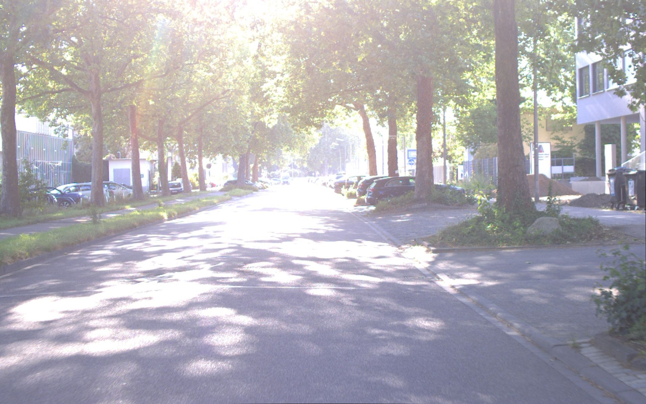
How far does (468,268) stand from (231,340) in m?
9.37

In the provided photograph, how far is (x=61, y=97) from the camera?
6583 centimetres

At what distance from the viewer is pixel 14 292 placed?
1648cm

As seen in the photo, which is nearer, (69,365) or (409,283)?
(69,365)

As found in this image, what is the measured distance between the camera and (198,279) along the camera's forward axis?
55.8 feet

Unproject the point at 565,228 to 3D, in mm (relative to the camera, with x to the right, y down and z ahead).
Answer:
(4953, 622, 23356)

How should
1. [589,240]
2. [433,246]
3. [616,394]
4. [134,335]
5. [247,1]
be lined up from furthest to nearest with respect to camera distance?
[247,1] → [433,246] → [589,240] → [134,335] → [616,394]

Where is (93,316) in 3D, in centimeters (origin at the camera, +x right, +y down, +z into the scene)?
(-256, 133, 1297)

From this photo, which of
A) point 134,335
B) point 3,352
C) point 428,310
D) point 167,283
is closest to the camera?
point 3,352

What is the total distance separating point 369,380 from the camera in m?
8.73

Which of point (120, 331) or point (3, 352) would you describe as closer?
point (3, 352)

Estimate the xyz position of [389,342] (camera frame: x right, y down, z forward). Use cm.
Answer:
(65, 135, 1082)

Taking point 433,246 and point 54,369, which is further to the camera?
point 433,246

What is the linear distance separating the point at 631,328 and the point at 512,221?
15.4m

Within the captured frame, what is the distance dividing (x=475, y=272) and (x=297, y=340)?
8.51 m

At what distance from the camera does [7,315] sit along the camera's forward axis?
13.5m

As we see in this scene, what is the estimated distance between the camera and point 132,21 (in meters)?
42.0

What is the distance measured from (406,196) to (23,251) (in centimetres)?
2598

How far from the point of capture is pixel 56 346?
10.5 meters

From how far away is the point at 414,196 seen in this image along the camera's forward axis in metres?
46.1

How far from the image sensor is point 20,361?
9752 millimetres

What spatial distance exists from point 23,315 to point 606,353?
22.7 feet

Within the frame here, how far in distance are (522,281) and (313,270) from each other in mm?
3980
